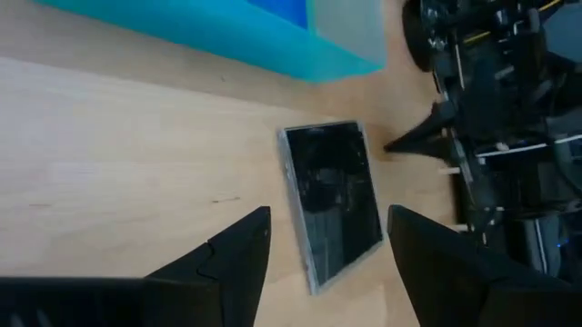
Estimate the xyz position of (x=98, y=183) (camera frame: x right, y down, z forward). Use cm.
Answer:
(-10.4, 0.9, 15.6)

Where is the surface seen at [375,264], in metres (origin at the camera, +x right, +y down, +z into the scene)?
(0.095, 0.114, 0.340)

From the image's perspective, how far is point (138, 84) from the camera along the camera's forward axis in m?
0.177

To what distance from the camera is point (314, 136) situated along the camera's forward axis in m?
0.287

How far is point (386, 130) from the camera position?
0.409 m

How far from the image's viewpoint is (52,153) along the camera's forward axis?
0.144 meters

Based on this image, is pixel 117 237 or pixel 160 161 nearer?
pixel 117 237

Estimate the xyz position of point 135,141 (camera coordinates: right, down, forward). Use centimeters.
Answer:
(-9.3, -1.5, 17.2)

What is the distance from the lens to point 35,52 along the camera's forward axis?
0.144 metres

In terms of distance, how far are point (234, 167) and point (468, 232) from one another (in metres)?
0.525

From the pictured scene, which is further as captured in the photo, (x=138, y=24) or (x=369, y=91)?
(x=369, y=91)

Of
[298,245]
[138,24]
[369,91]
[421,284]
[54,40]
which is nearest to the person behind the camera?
[421,284]

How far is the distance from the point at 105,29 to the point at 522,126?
339 millimetres

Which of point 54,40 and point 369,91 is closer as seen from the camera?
point 54,40

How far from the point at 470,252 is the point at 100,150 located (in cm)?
17.4

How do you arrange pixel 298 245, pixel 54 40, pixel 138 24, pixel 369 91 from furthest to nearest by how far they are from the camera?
pixel 369 91
pixel 298 245
pixel 138 24
pixel 54 40

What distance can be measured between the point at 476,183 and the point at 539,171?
72 millimetres

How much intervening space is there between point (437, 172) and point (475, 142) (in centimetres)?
25.9

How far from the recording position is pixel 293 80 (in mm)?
279

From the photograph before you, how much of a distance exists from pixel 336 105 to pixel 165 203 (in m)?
0.214

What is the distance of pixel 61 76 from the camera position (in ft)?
0.492

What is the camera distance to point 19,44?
14.0cm

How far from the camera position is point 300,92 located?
285 millimetres
